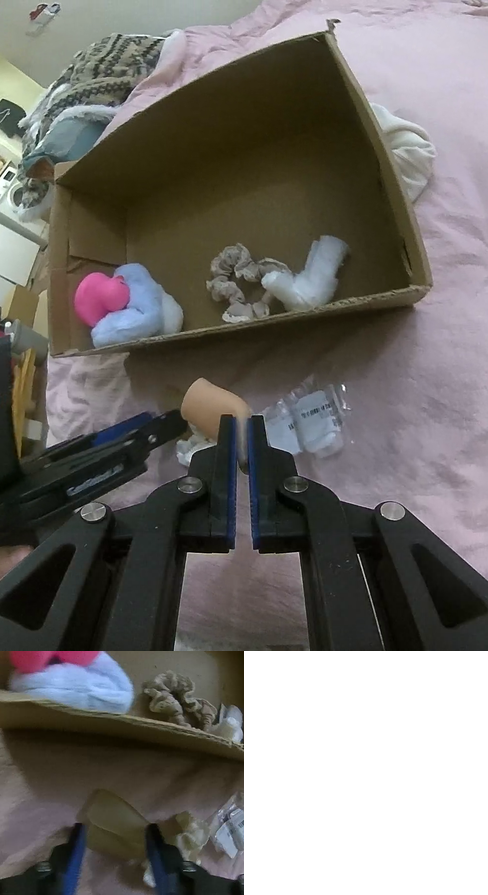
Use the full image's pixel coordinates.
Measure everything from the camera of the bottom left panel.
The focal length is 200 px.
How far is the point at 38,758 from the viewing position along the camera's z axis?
4.95 inches

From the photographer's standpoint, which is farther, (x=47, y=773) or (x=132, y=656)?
(x=132, y=656)

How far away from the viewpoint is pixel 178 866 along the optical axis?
0.08 metres

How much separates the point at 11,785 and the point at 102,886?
0.09 metres

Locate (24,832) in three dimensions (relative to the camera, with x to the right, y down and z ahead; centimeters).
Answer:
(-6.1, 3.7, 11.1)

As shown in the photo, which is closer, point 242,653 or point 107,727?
point 107,727

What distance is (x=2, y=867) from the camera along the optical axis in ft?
0.33

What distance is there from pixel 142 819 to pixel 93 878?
2.11 inches

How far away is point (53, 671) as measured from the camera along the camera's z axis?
8.1 cm

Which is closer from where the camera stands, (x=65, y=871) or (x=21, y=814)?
(x=65, y=871)

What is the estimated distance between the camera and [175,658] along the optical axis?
0.582ft

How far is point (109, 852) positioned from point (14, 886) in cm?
7.2

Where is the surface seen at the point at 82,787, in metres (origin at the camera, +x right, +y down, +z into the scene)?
(-0.026, 0.010, 0.132)

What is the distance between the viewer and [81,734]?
14.1 cm

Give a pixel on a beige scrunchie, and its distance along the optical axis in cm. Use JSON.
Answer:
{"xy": [173, 697], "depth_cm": 16.1}

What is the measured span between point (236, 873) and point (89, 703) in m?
0.19

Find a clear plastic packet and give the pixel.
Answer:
(235, 831)

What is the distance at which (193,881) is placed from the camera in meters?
0.07

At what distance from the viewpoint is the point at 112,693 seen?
0.337 feet
